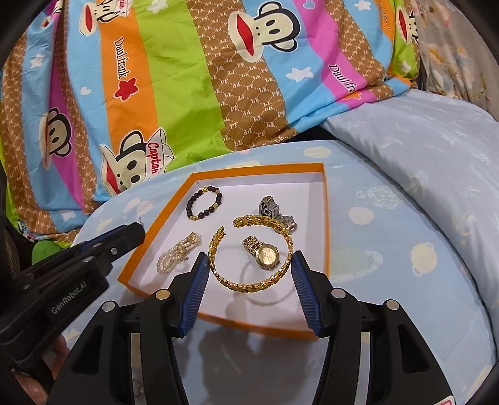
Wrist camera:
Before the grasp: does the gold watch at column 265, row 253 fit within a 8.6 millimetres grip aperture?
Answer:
No.
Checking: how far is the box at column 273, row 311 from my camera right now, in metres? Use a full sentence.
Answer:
The camera is separated from the box at column 273, row 311 by 0.147 metres.
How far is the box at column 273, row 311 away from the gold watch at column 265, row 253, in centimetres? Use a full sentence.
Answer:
The distance of the box at column 273, row 311 from the gold watch at column 265, row 253 is about 5.6 centimetres.
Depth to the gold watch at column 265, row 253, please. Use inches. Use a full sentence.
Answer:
Relative to the camera, the gold watch at column 265, row 253 sits at a depth of 7.1 inches.
